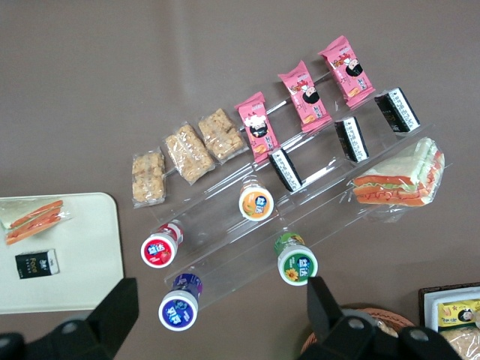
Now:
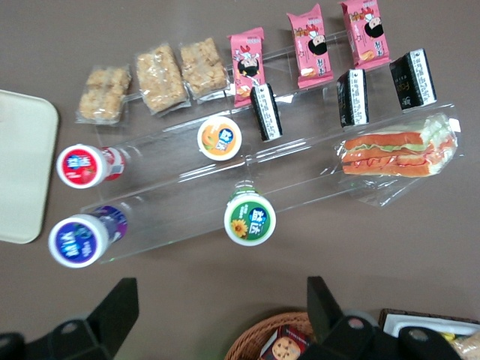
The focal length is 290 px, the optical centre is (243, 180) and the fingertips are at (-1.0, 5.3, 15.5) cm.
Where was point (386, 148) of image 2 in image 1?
[387, 186]
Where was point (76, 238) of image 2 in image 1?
[177, 310]
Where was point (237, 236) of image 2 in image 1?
[291, 280]
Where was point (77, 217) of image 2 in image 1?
[174, 295]
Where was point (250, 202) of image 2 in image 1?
[295, 254]
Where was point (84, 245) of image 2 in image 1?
[184, 314]
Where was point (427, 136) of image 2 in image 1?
[415, 178]
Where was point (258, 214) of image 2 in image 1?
[303, 261]
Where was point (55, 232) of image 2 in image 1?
[161, 309]
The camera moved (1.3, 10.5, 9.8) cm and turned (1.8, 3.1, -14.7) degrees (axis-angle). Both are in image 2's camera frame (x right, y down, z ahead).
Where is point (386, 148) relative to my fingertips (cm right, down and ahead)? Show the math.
Same point in image 1: (387, 186)
Lens distortion: small
Corrected for the turn = (387, 186) rotated by (-1.8, -3.1, 14.7) degrees = (361, 228)
Parallax in y = 228 - 148 = 80 px
Pixels from centre = 228 - 180 = 48 px
Depth = (focal length * move down - pixels from centre * move ahead) / parallax = (290 * 10.5 - 48 * 9.8) / 80 = (3045 - 470.4) / 80 = 2574.6 / 80 = 32.2 cm
Right of the camera: about 16.0 cm
Down from the camera: about -3.5 cm
From the fingertips = (right, down, depth) - fingertips = (16.0, -3.5, 32.2) - (-1.0, 5.3, 15.5) = (17.0, -8.8, 16.7) cm
Would closing now pinch that exact spot? no
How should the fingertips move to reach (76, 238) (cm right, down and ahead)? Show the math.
Same point in image 1: (177, 310)
Lens distortion: small
Corrected for the turn = (177, 310) rotated by (-1.8, -3.1, 14.7) degrees = (126, 300)
Parallax in y = 300 - 238 = 62 px
Pixels from centre = 300 - 180 = 120 px
Depth = (focal length * move down - pixels from centre * move ahead) / parallax = (290 * 10.5 - 120 * 9.8) / 62 = (3045 - 1176) / 62 = 1869 / 62 = 30.1 cm
Right of the camera: about -17.5 cm
Down from the camera: about 6.1 cm
From the fingertips = (right, down, depth) - fingertips = (-17.5, 6.1, 30.1) - (-1.0, 5.3, 15.5) = (-16.5, 0.8, 14.6) cm
Would closing now pinch that exact spot? no
